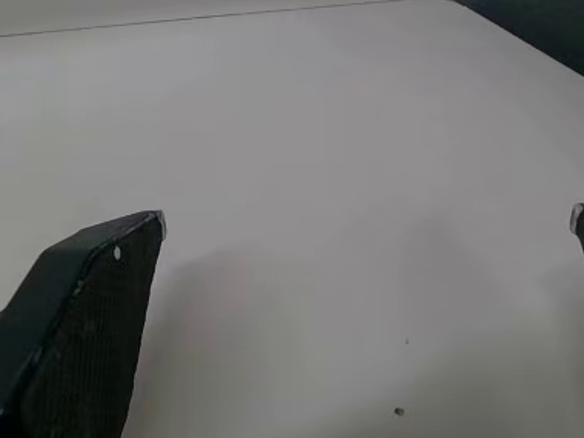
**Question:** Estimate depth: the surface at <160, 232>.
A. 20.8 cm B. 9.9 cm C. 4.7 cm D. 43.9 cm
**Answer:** B. 9.9 cm

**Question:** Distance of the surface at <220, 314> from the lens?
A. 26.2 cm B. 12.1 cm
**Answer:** B. 12.1 cm

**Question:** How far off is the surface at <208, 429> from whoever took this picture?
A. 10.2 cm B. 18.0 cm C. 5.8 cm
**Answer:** A. 10.2 cm

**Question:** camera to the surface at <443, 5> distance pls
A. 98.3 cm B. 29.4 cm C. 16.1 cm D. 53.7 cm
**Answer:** B. 29.4 cm

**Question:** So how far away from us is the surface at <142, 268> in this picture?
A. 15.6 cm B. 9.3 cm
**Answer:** B. 9.3 cm

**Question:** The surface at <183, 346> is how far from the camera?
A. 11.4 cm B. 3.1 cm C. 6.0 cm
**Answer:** A. 11.4 cm

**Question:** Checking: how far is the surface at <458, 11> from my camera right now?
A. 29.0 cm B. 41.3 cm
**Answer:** A. 29.0 cm

